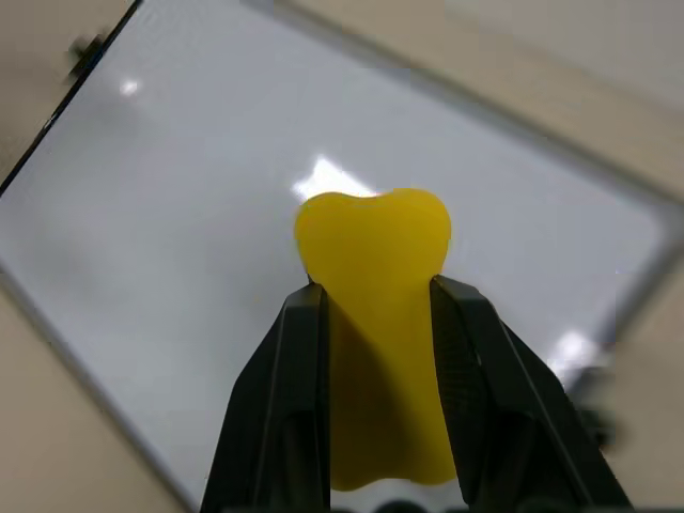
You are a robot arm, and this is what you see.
- camera to point (235,415) distance pls
- 6.3 centimeters
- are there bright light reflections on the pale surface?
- yes, there are shiny reflections on it.
- How far is the point @ (373,322) from me, looking through this camera?
- 9.5 centimeters
- I'm trying to figure out if point (369,310) or point (460,418) is closer to the camera. Which?
- point (460,418)
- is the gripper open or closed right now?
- closed around an object
- Out of point (271,416) and point (328,284), which is closer in?
- point (271,416)
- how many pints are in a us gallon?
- 8 pints
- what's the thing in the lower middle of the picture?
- it's a smooth yellow piece shaped a bit like a bone.
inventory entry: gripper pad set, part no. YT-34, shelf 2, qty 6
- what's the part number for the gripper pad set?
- it's YT-34
